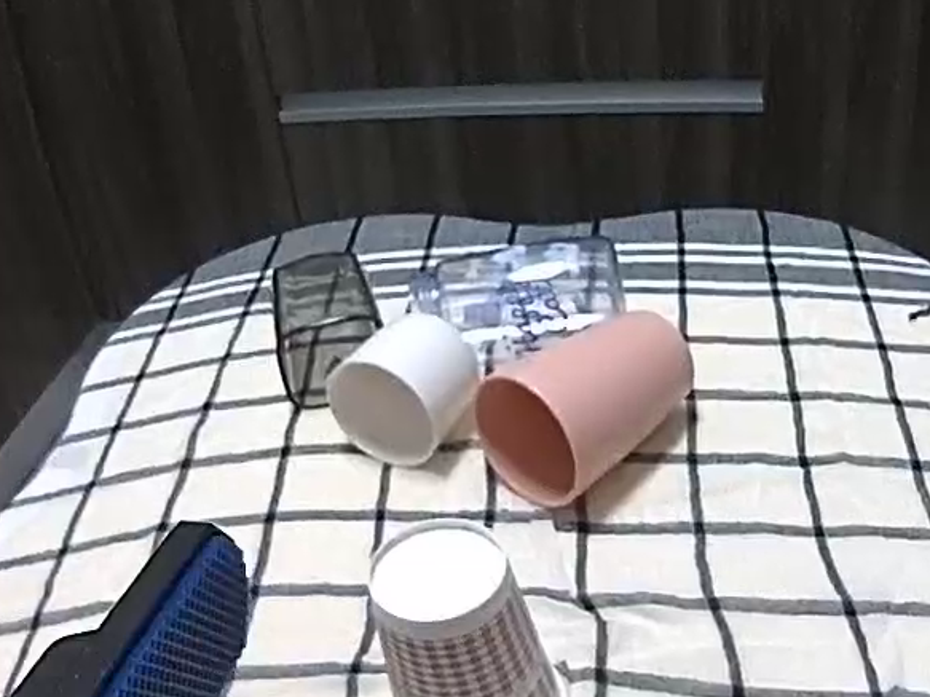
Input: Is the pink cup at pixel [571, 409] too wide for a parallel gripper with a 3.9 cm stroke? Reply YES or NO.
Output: YES.
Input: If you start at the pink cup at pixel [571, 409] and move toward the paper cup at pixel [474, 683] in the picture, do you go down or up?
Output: Down.
